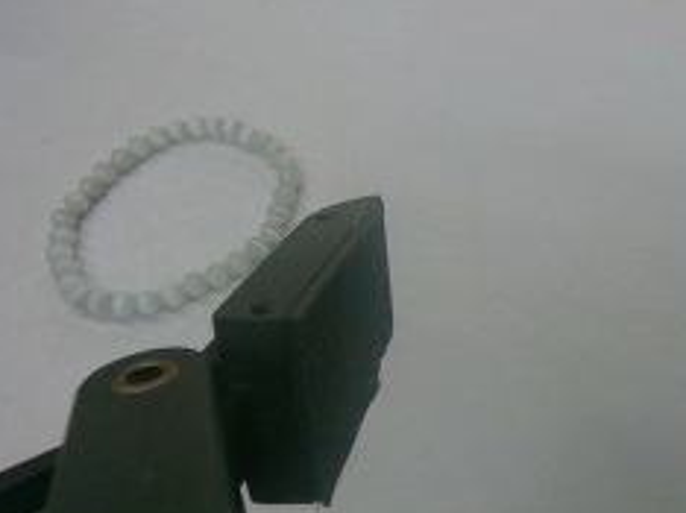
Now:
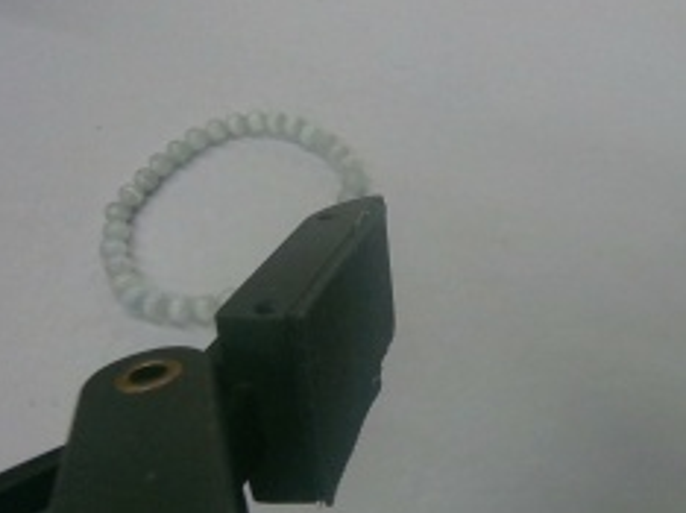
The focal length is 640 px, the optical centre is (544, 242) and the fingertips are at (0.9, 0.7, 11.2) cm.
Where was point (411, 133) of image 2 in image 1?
[347, 130]
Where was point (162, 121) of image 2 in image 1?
[106, 131]
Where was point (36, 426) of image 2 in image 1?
out of view
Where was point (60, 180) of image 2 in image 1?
[8, 192]
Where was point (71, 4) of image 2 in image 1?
[17, 26]
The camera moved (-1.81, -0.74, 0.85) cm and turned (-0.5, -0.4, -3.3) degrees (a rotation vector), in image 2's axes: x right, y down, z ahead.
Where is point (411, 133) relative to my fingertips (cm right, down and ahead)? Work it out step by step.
Same point in image 1: (347, 130)
Lens distortion: small
Corrected for the turn = (347, 130) rotated by (0.5, 0.4, 3.3) degrees = (358, 113)
Shift in x = 358 − 411 = -53 px
Pixels from centre = 358 − 544 = -186 px
Depth = (focal length × move right − pixels from centre × move ahead) ÷ shift = (640 × (-1.81) − (-186) × 0.85) ÷ (-53) = (-1158.4 − (-158.1)) ÷ (-53) = -1000.3 ÷ (-53) = 18.9 cm
Right of the camera = (x − centre x) × depth ÷ focal length = (411 − 544) × 18.9 ÷ 640 = -3.9 cm
Down from the camera = (y − centre y) × depth ÷ focal length = (133 − 242) × 18.9 ÷ 640 = -3.2 cm
From the fingertips = (right, down, depth) − fingertips = (-3.9, -3.2, 18.9) − (0.9, 0.7, 11.2) = (-4.8, -3.9, 7.7) cm
Would closing now pinch that exact spot? no
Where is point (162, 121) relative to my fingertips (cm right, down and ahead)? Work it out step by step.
Same point in image 1: (106, 131)
Lens distortion: small
Corrected for the turn = (106, 131) rotated by (0.5, 0.4, 3.3) degrees = (119, 101)
Shift in x = 119 − 162 = -43 px
Pixels from centre = 119 − 544 = -425 px
Depth = (focal length × move right − pixels from centre × move ahead) ÷ shift = (640 × (-1.81) − (-425) × 0.85) ÷ (-43) = (-1158.4 − (-361.25)) ÷ (-43) = -797.15 ÷ (-43) = 18.5 cm
Right of the camera = (x − centre x) × depth ÷ focal length = (162 − 544) × 18.5 ÷ 640 = -11.0 cm
Down from the camera = (y − centre y) × depth ÷ focal length = (121 − 242) × 18.5 ÷ 640 = -3.5 cm
From the fingertips = (right, down, depth) − fingertips = (-11.0, -3.5, 18.5) − (0.9, 0.7, 11.2) = (-11.9, -4.2, 7.3) cm
Would closing now pinch that exact spot? no
